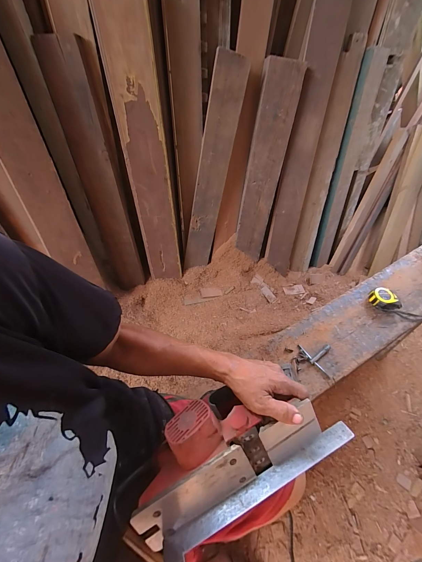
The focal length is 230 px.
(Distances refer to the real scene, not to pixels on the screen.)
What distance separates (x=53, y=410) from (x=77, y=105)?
2.384 feet

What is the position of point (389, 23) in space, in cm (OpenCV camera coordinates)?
(62.5, -90.5, 74.6)

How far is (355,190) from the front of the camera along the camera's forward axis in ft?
3.537

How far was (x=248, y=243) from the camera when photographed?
105.7 centimetres

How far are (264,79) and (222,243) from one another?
59.6 cm

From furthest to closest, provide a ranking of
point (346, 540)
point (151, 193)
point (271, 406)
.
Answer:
point (346, 540) > point (151, 193) > point (271, 406)

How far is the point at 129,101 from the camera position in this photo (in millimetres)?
593

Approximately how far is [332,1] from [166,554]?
55.80 inches

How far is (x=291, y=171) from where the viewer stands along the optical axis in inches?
35.14

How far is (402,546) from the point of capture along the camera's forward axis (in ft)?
2.666

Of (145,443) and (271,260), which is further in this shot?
(271,260)

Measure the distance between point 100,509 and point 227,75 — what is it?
0.973 metres

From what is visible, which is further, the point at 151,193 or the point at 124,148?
the point at 151,193

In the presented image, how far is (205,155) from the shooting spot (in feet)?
2.614

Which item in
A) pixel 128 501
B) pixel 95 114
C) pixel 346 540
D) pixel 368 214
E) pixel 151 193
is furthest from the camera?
pixel 368 214

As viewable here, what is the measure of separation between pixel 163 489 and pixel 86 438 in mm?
123

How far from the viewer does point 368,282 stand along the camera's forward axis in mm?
768

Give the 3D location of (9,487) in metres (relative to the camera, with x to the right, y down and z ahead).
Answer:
(-0.175, 0.178, 0.221)

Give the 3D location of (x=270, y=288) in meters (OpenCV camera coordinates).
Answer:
(0.287, 0.027, 1.117)

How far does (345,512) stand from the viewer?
2.899ft

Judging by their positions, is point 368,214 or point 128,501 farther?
point 368,214

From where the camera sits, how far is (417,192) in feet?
3.867

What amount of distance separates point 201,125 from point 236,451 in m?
0.860
